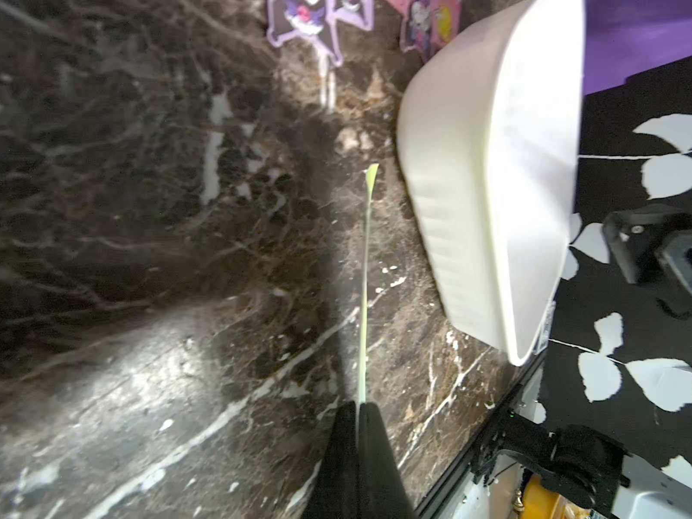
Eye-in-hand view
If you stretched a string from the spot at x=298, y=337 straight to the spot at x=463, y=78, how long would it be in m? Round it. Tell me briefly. About 0.15 metres.
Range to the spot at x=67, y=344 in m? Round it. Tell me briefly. The depth is 0.09 metres.
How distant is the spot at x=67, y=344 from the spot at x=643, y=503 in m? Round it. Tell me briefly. I get 0.54 metres.
